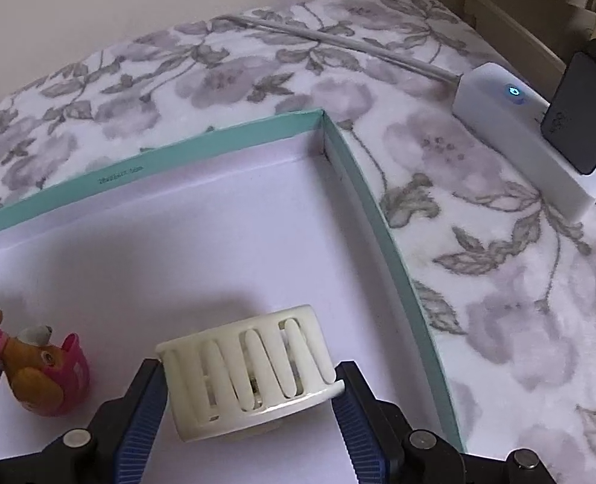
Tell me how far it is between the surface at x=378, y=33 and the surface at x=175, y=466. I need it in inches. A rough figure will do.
14

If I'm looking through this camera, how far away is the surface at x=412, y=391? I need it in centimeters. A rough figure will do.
14

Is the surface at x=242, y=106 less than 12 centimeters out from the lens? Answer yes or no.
no

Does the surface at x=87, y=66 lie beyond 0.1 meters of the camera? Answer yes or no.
yes

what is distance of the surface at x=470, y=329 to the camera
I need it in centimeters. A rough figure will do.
16

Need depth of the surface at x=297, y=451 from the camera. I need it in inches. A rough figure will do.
5

